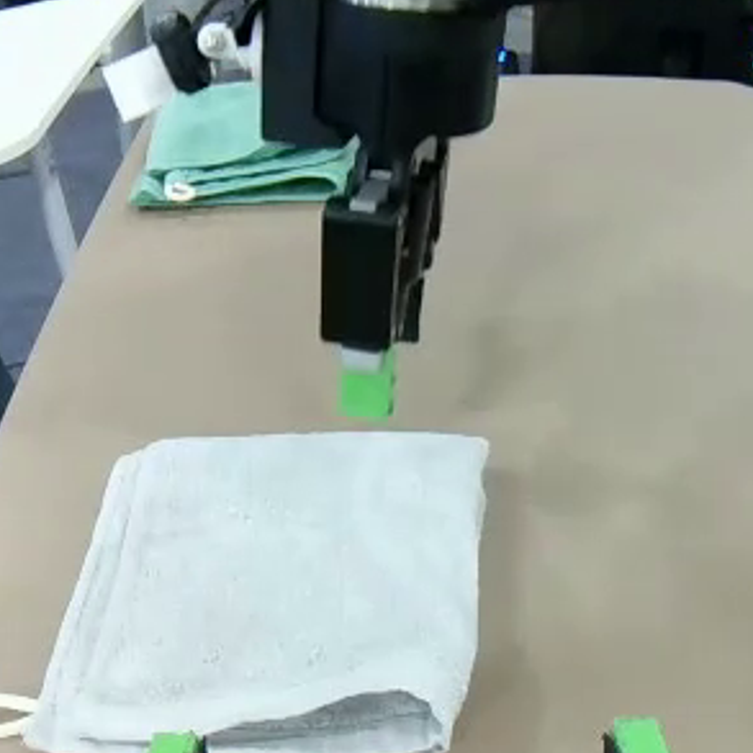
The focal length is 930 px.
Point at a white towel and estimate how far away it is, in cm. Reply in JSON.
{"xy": [273, 602], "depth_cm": 42.2}
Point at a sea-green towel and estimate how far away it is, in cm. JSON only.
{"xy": [206, 158], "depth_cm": 68.6}
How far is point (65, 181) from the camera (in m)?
2.581
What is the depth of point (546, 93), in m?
0.792
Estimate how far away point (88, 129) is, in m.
2.829
